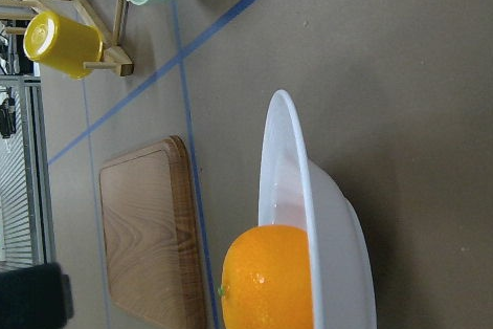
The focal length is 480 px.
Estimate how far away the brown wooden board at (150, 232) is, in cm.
55.0
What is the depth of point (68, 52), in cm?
60.8
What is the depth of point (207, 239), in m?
0.477
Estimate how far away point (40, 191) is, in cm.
167.8
